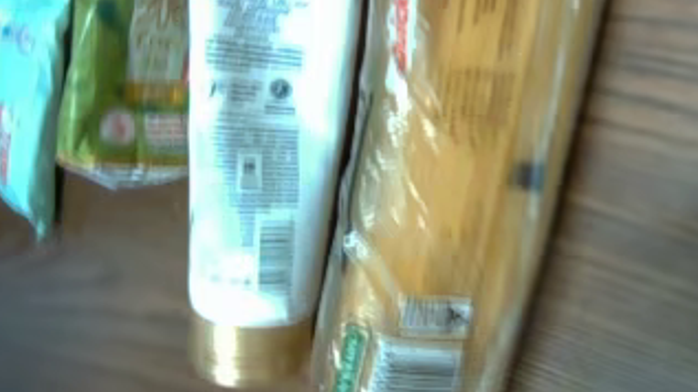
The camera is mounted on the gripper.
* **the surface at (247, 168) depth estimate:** 0.255 meters
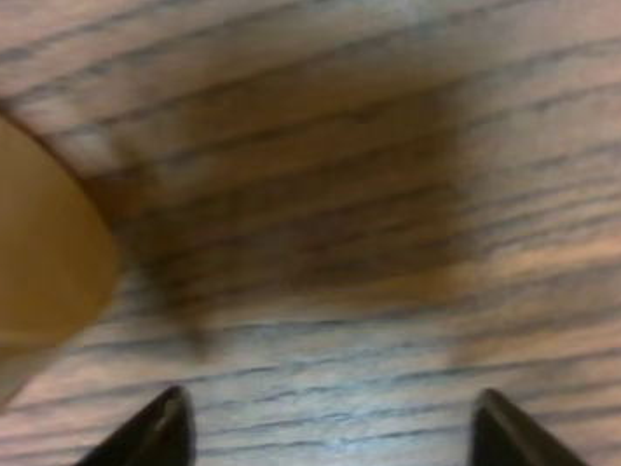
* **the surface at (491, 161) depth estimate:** 0.096 meters
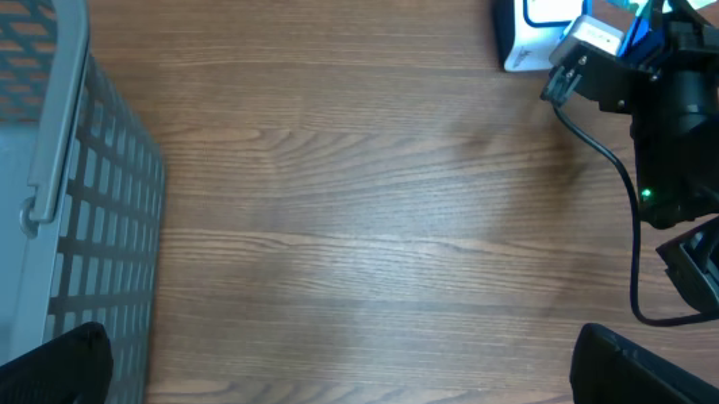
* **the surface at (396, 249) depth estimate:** 0.503 meters
